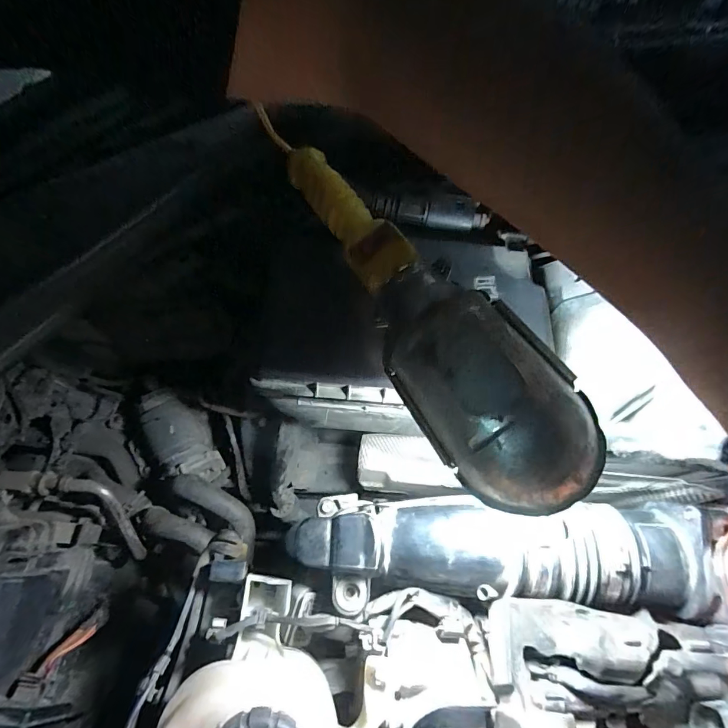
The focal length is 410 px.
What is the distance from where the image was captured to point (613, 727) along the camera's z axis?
275mm

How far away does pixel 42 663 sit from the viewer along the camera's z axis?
356 millimetres

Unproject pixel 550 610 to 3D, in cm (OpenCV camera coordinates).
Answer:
(13.2, 17.5, 28.8)

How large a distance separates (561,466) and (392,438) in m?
0.32

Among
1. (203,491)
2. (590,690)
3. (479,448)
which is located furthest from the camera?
(203,491)

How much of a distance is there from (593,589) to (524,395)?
7.27 inches

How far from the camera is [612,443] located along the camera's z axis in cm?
32.5

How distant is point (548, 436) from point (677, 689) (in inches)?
9.11

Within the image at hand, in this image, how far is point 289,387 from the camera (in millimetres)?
304

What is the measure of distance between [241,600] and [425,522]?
18.1 cm

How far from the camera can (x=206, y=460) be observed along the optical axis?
558 millimetres

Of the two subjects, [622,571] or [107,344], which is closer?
[622,571]

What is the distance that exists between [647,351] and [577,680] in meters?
0.23

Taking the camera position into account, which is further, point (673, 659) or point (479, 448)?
point (673, 659)

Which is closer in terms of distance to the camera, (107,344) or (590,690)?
(590,690)

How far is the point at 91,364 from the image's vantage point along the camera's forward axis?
1.708ft

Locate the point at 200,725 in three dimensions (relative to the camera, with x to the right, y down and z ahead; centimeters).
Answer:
(-10.4, 23.1, 25.9)

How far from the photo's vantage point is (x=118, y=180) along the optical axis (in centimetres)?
39.9

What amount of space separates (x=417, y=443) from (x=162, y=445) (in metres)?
0.34

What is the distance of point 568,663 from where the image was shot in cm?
28.2

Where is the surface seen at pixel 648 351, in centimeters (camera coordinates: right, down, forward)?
(21.1, -0.9, 30.1)

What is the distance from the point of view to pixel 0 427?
44.7cm

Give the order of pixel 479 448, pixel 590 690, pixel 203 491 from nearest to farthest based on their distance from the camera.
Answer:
pixel 479 448
pixel 590 690
pixel 203 491
